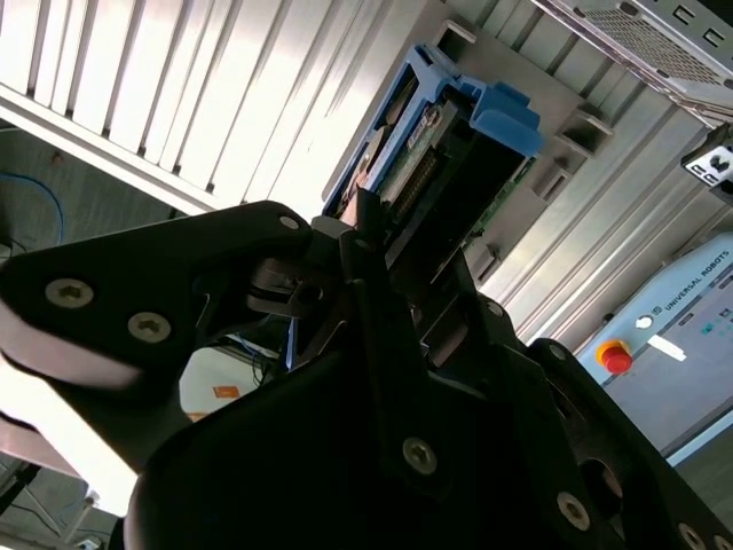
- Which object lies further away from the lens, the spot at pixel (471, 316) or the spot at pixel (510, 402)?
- The spot at pixel (471, 316).
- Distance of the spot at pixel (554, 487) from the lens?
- ~71 millimetres.
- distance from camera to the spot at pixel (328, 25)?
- ~406 millimetres.
